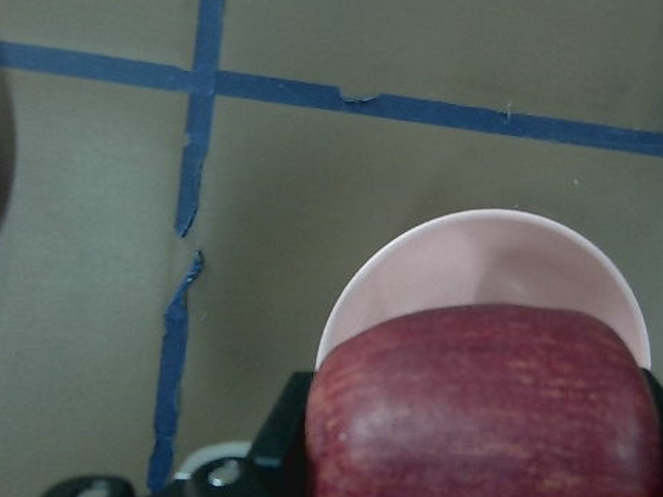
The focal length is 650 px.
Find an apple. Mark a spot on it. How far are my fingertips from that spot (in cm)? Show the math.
Where the fingertips would meet: at (467, 403), depth ≈ 15.9 cm
Apple: at (484, 449), depth ≈ 10.5 cm
Forward = object depth - fingertip depth = 10.5 - 15.9 = -5.4 cm
Right of the fingertips ≈ -0.1 cm
Down from the fingertips ≈ -0.6 cm
Total distance = √(forward² + right² + down²) = √((-5.4)² + (-0.1)² + (-0.6)²) = 5.4 cm
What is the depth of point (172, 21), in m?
0.25
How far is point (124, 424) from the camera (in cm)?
26.9
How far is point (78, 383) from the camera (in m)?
0.27
